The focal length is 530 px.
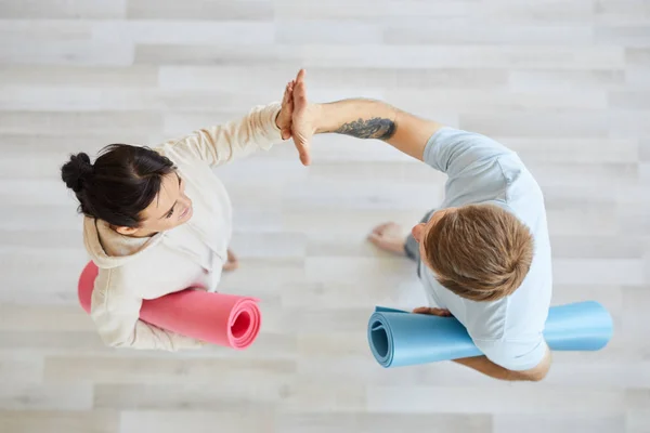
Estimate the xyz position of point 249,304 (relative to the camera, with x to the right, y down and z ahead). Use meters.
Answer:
(-0.22, 0.26, 1.58)

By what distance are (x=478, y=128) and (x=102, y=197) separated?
177 cm

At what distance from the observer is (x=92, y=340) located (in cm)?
229

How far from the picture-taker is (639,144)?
2469 mm

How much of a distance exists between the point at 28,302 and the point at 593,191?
2.55 meters

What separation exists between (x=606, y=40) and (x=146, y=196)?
2293mm

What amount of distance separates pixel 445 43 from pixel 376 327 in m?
1.48

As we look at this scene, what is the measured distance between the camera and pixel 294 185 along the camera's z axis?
2.40 meters

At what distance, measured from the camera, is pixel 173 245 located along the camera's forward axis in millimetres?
1495

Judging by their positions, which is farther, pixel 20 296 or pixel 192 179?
pixel 20 296

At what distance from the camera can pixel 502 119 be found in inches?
97.0

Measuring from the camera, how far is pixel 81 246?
2359mm

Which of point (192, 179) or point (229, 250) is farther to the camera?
point (229, 250)

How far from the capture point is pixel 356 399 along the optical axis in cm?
227

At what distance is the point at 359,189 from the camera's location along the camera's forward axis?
2.40m

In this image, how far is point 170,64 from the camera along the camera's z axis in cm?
248

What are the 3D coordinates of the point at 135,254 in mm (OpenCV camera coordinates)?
(-481, 98, 1359)

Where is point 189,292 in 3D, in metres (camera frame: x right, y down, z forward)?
(-0.41, 0.23, 1.61)

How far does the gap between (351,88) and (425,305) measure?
3.42 feet

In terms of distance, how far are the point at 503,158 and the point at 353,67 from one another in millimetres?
1222

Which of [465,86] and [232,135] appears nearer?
[232,135]
